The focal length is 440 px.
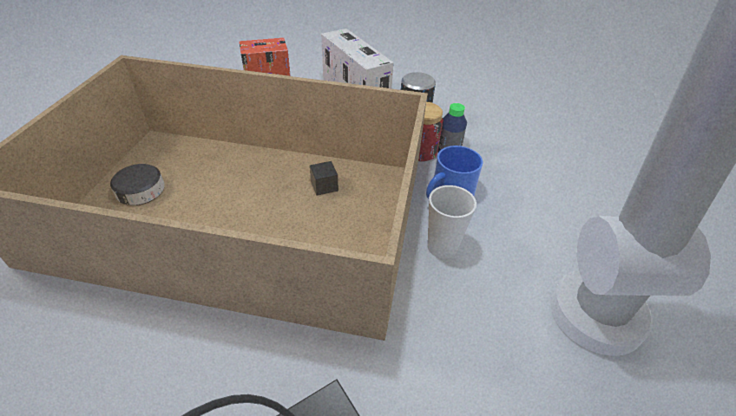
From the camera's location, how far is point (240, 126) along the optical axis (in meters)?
0.908

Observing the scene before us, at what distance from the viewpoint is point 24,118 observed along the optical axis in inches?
38.95

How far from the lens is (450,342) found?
2.037 feet

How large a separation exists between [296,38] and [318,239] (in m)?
0.833

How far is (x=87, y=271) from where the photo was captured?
65.1 cm

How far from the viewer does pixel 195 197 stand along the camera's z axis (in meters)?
0.816

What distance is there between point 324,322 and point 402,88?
55.2 cm

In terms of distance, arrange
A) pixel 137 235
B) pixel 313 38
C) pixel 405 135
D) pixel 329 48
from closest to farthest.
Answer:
pixel 137 235, pixel 405 135, pixel 329 48, pixel 313 38

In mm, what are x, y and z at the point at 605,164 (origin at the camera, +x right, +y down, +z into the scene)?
(503, -93, 932)

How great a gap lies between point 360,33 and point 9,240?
107.8 centimetres

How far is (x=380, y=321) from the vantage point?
0.587 m

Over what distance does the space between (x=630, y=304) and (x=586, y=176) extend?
0.395 m

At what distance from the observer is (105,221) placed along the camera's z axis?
0.554m

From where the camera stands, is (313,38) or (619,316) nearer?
(619,316)

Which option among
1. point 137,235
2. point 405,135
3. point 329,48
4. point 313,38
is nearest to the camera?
point 137,235

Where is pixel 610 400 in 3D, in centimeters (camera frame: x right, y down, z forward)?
(31.4, 25.0, 56.8)

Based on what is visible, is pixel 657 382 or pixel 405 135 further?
pixel 405 135

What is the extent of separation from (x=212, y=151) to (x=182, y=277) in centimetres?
38.2

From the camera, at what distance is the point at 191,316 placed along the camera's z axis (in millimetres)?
638

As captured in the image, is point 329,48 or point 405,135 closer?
point 405,135

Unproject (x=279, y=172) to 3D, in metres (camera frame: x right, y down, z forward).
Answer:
(-0.177, -0.072, 0.876)

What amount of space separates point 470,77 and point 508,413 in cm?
89.3

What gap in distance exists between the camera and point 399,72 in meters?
1.202
